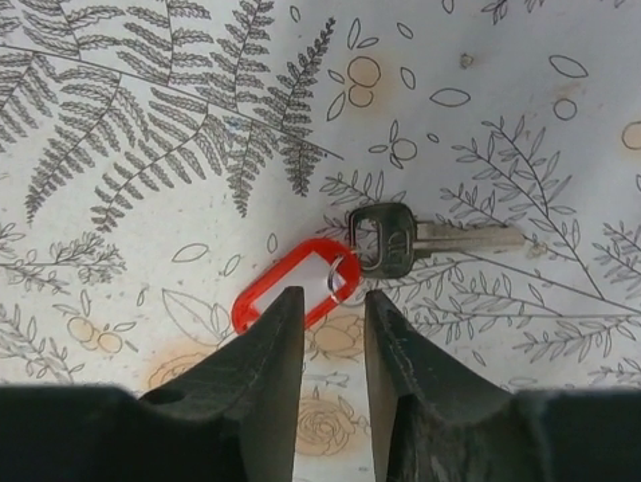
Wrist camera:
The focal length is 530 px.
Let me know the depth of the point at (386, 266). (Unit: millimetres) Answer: 161 mm
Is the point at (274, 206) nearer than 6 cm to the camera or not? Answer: nope
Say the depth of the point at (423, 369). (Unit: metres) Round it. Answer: 0.09 m
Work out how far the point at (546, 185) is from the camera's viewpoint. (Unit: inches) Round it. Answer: 6 in
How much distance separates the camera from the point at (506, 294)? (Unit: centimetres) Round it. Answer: 16 cm
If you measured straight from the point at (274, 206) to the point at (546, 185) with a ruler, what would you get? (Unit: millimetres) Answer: 80 mm
